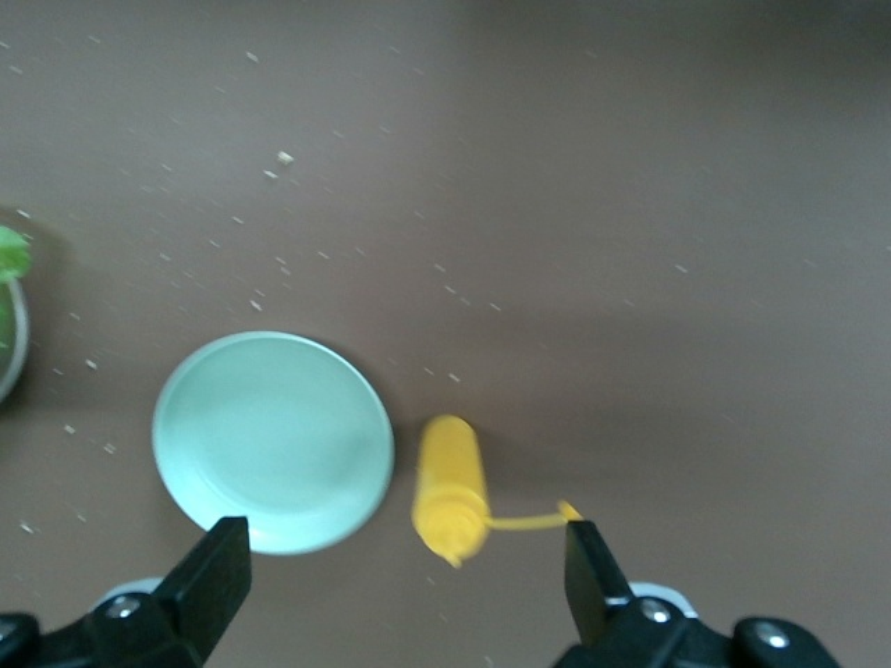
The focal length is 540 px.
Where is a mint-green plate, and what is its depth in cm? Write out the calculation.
Location: (270, 432)
Endpoints: (162, 391), (384, 491)
Size in the image = sqrt((384 - 162)^2 + (491 - 391)^2) = 243 px
Real size ≈ 20.2 cm
Distance from the camera = focal length * real size / size in the image = 540 * 20.2 / 243 = 44.9 cm
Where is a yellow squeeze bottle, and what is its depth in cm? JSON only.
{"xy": [453, 521], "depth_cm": 33.2}
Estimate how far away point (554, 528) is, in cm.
50.5
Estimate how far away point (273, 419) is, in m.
0.470
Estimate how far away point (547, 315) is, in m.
0.463
